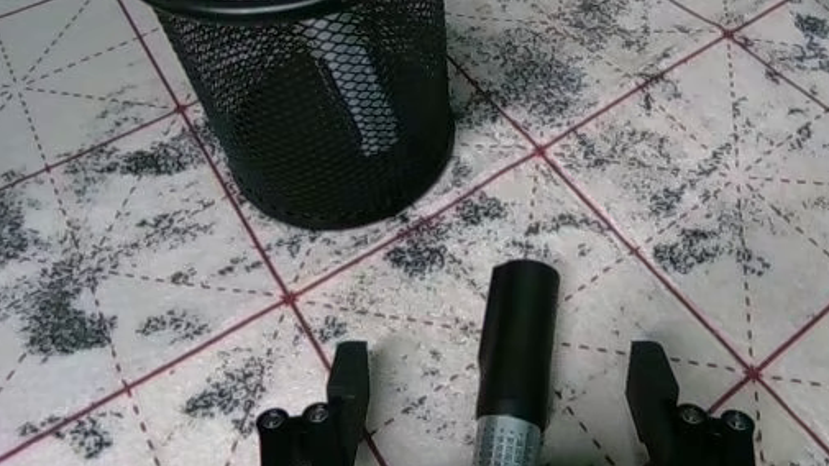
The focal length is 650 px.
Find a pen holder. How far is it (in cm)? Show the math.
Pixel: (281, 68)
Opposite edges: (163, 25), (444, 25)
Apparent size = 444 - 163 = 281 px
Actual size ≈ 7.6 cm
Distance = focal length · actual size / apparent size = 650 · 7.6 / 281 = 17.6 cm
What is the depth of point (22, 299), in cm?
20.2
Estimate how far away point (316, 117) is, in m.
0.18
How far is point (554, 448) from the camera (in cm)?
17.6
